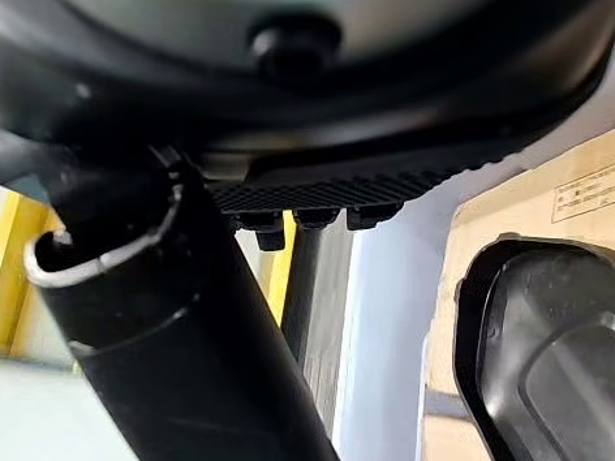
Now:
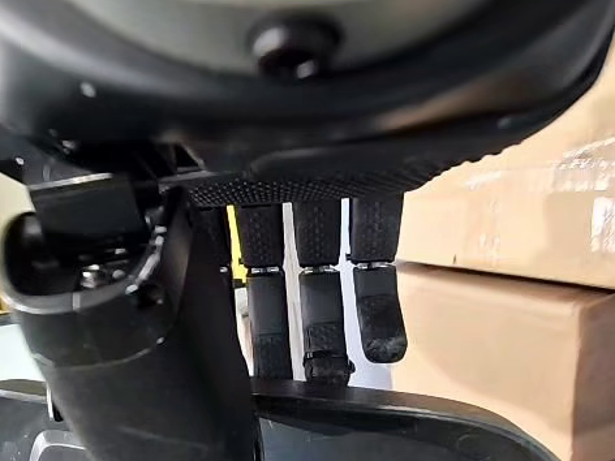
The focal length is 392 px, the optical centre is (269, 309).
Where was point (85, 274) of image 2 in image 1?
moved
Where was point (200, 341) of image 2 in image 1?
on the gripper
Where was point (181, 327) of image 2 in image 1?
on the gripper
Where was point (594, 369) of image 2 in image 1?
out of view
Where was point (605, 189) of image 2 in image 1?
out of view
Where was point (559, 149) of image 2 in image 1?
out of view
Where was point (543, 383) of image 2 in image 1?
out of view
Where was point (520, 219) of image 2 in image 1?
out of view
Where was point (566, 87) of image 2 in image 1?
on the gripper
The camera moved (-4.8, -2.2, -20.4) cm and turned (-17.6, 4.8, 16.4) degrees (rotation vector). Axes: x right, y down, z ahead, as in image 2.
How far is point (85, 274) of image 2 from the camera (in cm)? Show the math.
Match in image 1: it moved, so can't triangulate
Depth by eye: about 5.9 cm
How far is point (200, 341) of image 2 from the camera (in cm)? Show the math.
Match in image 1: it moves with the camera, so can't triangulate
Depth by eye: about 6.7 cm
